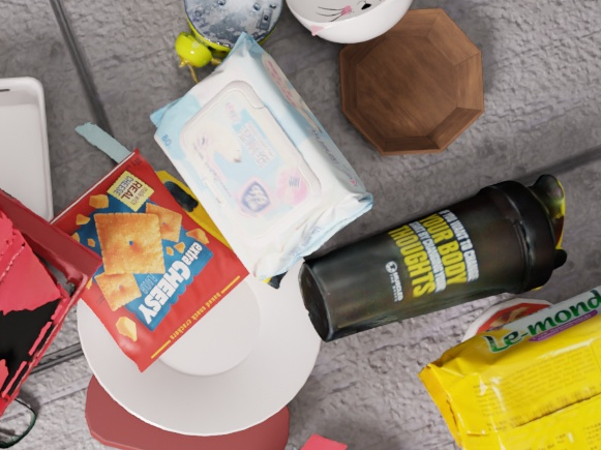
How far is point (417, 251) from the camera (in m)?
0.741
